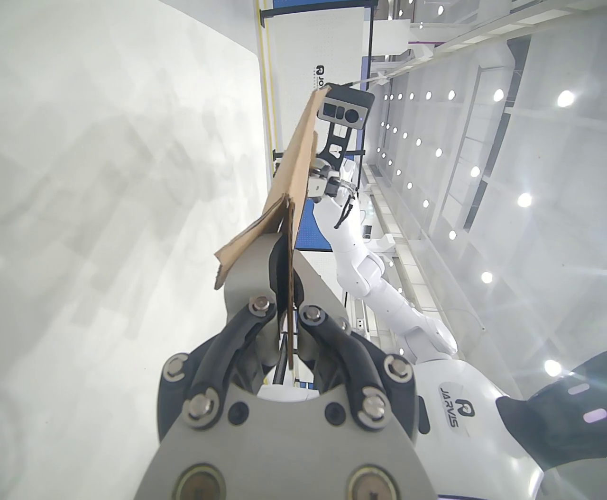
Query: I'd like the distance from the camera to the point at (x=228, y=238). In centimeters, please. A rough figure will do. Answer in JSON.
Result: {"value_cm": 45}
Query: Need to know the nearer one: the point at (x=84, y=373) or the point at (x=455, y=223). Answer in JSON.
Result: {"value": "point at (x=84, y=373)"}
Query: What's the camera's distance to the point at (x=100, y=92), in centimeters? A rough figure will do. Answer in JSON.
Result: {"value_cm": 17}
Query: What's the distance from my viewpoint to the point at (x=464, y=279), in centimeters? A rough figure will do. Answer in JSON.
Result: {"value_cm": 437}
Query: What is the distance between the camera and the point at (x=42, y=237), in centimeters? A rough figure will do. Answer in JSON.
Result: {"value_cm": 14}
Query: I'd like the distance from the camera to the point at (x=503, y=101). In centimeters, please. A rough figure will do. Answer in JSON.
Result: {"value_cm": 359}
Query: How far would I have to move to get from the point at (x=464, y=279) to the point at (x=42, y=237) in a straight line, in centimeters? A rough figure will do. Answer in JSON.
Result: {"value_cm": 560}
